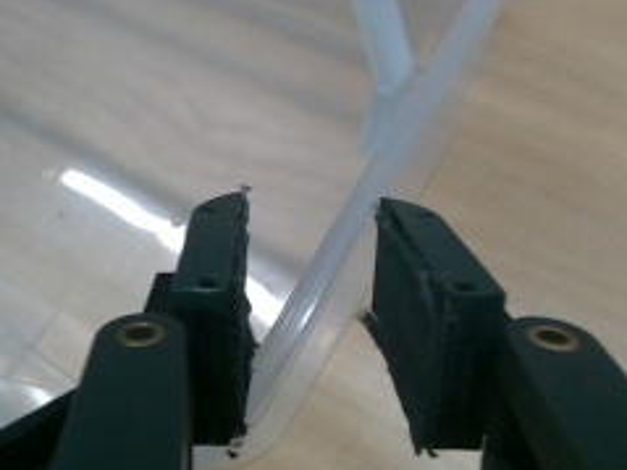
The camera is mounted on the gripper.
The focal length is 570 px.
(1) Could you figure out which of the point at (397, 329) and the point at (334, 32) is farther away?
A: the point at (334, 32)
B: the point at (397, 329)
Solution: A
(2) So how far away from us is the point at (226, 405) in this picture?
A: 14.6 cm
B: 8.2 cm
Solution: B
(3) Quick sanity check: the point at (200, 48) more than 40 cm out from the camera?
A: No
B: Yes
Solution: A
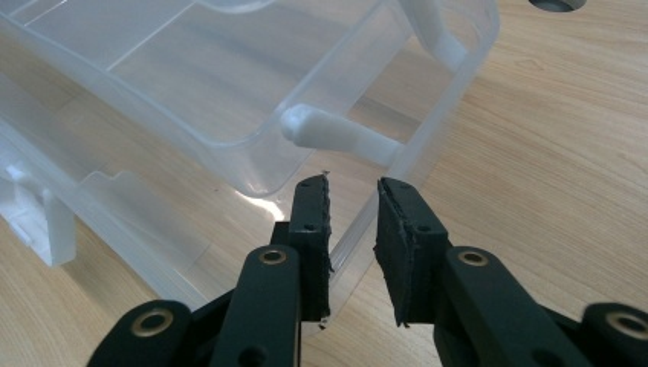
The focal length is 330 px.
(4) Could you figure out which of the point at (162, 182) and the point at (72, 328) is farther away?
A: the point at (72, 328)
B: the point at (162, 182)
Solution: B
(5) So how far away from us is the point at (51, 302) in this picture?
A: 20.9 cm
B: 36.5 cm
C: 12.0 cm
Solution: A
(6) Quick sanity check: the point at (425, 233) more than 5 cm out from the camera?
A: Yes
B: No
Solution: A
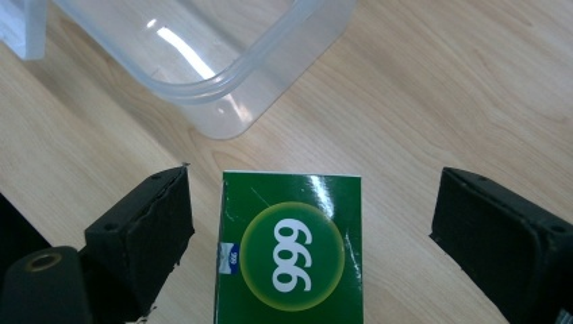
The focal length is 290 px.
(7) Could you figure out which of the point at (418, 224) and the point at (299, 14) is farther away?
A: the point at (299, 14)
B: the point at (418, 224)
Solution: B
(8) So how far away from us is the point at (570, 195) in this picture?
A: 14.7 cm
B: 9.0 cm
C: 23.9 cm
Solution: C
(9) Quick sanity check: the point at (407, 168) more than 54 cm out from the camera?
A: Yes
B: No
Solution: B
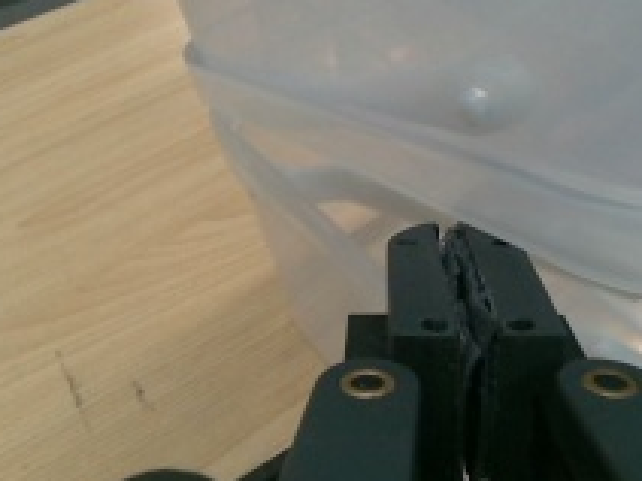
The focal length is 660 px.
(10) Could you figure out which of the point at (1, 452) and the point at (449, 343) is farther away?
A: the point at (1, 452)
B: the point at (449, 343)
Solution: A
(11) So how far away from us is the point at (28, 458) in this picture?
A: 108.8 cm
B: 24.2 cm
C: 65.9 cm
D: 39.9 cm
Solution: B
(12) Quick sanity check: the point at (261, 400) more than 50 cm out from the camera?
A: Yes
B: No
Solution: B
